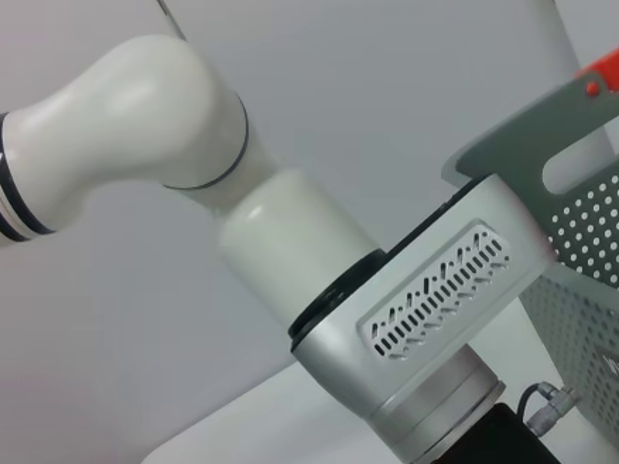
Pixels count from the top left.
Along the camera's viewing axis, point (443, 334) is 14 inches out.
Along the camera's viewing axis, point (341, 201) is 33 inches out.
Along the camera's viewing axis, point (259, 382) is 34 inches out.
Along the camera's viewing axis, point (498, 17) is 33 inches out.
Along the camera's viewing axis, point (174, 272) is 32 inches out.
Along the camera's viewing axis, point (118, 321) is 32 inches out.
